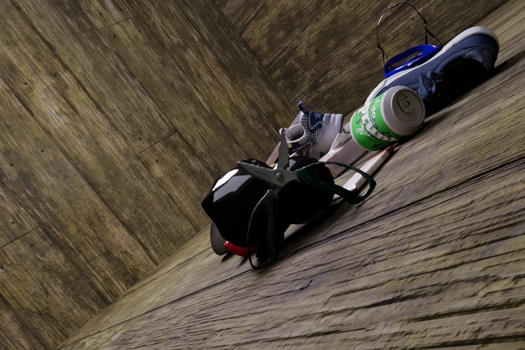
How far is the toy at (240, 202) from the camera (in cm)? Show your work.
Edges: (207, 214), (334, 181)
Actual span parallel to the image plane ≈ 19.9 cm
Span in pixels = √((334 − 207)² + (214 − 181)²) = 131 px
Focal length ≈ 460 px
Depth = focal length × actual span / span in pixels = 460 × 19.9 / 131 = 69.9 cm
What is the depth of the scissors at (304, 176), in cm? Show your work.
Edges: (247, 260), (370, 174)
Actual span parallel to the image plane ≈ 20.4 cm
Span in pixels = √((370 − 247)² + (260 − 174)²) = 150 px
Depth = focal length × actual span / span in pixels = 460 × 20.4 / 150 = 62.6 cm
